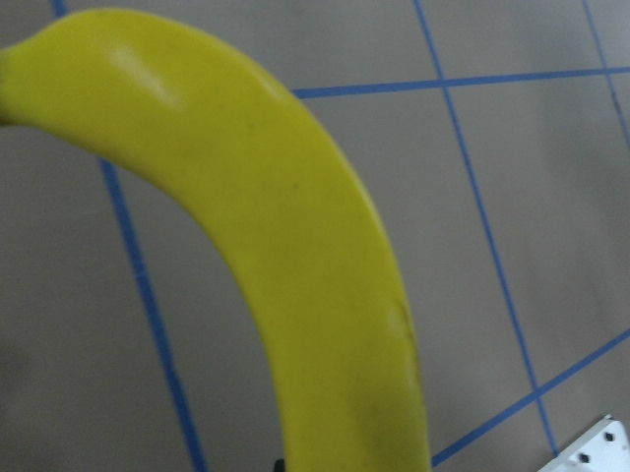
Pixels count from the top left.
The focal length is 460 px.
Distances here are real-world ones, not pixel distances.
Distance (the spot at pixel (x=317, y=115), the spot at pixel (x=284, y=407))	43.4 centimetres
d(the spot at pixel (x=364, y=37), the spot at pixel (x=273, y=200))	52.6 centimetres
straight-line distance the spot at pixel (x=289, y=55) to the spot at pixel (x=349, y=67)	8.2 centimetres
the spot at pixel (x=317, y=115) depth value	50.3 centimetres
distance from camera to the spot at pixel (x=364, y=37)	56.0 centimetres
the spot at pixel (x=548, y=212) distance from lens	71.9 centimetres
